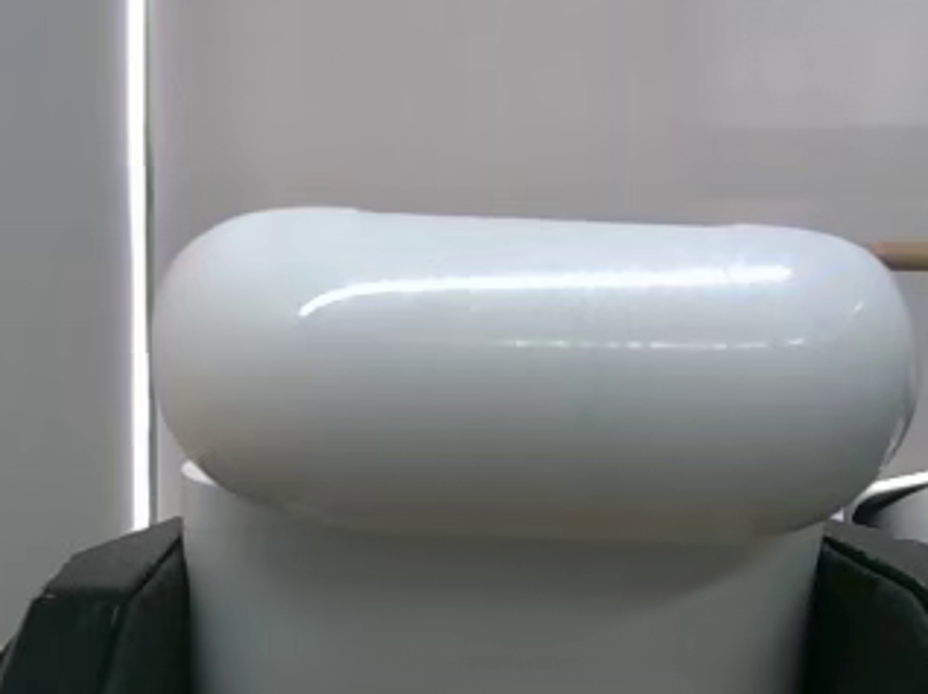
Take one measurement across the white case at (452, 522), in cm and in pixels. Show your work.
Real size ≈ 4.8 cm
Opposite edges: (182, 510), (820, 539)
Size in pixels = √((820 - 182)² + (539 - 510)²) = 639 px
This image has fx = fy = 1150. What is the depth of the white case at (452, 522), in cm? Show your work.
Distance = focal length × real size / size in pixels = 1150 × 4.8 / 639 = 8.6 cm
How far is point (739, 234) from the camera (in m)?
0.079
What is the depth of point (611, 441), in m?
0.074
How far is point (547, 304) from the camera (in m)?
0.073
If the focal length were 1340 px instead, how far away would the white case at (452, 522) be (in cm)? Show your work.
Distance = focal length × real size / size in pixels = 1340 × 4.8 / 639 = 10.1 cm
